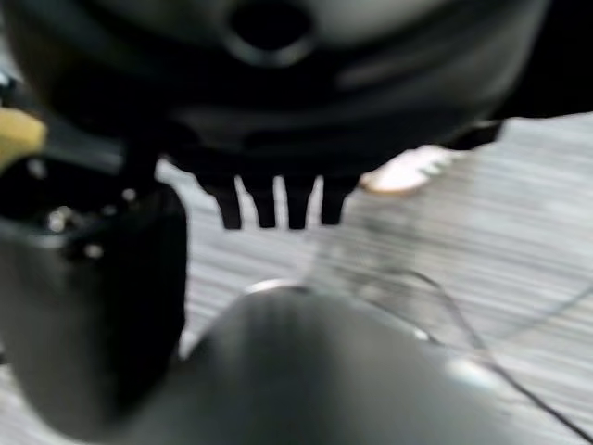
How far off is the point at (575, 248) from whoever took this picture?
Around 19.5in.

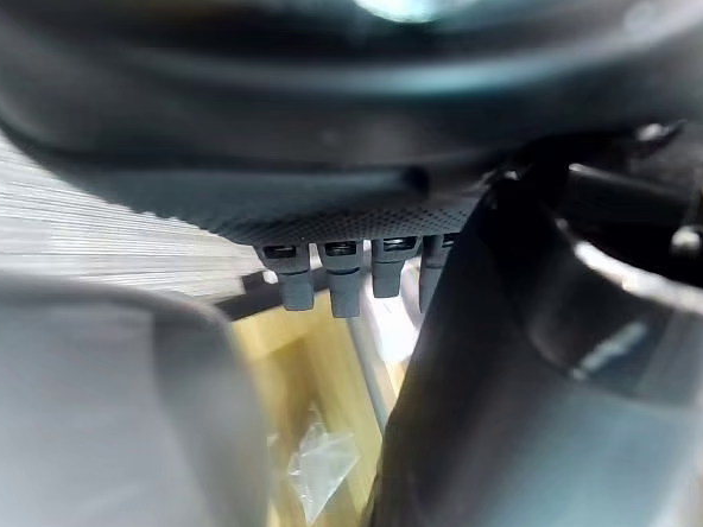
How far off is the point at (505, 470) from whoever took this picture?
Around 2.4in.

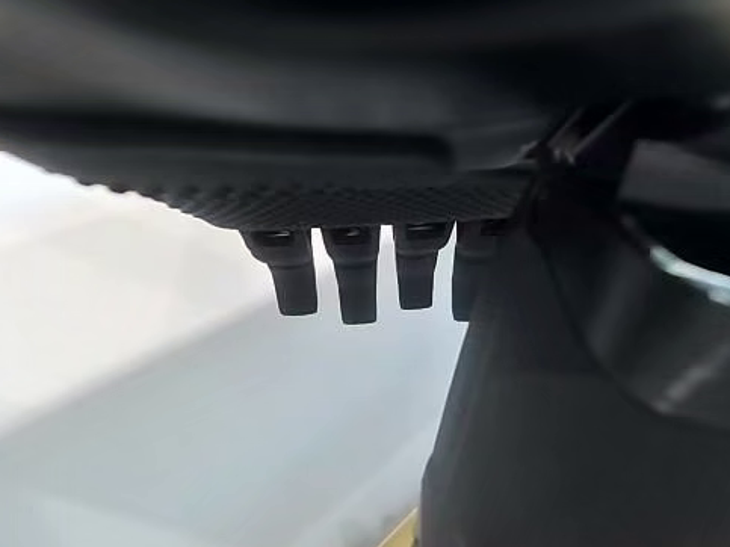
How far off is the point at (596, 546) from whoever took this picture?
Around 2.5in.

